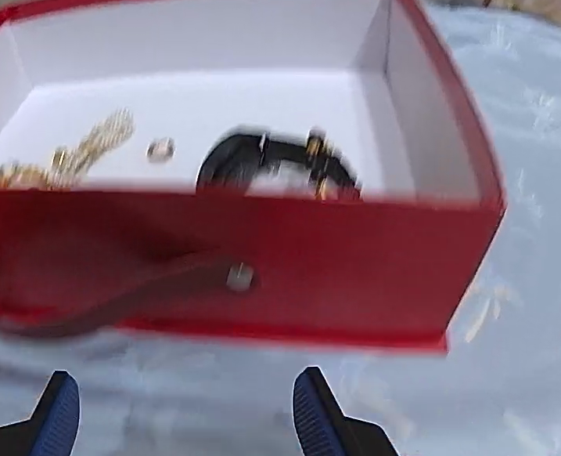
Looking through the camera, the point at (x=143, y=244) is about 18 cm away.
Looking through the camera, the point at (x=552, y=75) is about 38 cm away.
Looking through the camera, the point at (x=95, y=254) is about 19 cm away.
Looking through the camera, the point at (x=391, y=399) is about 20 cm away.
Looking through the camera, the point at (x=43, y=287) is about 21 cm away.
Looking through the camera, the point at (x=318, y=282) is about 19 cm away.
